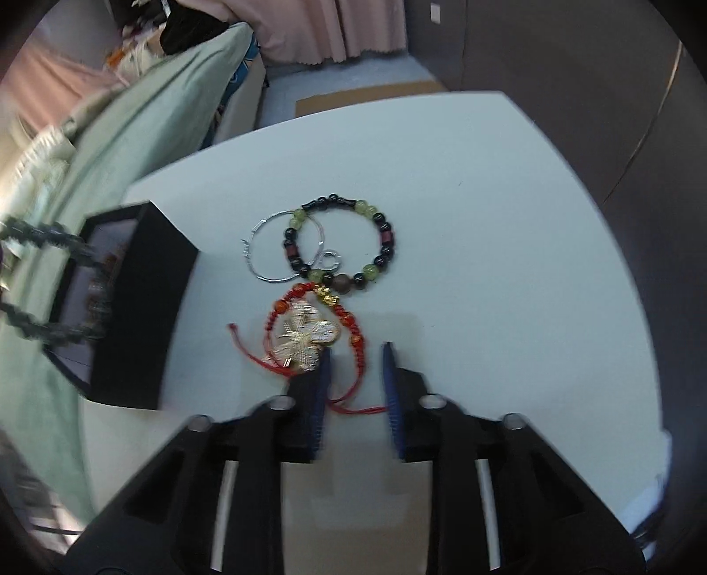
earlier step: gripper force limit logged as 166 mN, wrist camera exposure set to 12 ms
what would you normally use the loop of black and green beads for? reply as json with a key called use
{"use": "worn around the wrist as jewelry"}
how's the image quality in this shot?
it's a bit soft and blurry, with dark rounded corners around the frame.
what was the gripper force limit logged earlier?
166 mN
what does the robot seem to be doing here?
it seems to be picking up or sorting jewelry on a white table.
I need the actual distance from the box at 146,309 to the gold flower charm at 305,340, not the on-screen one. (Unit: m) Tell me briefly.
They're about 0.097 m apart.
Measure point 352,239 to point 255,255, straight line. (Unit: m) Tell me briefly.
I'd say 0.063 m.
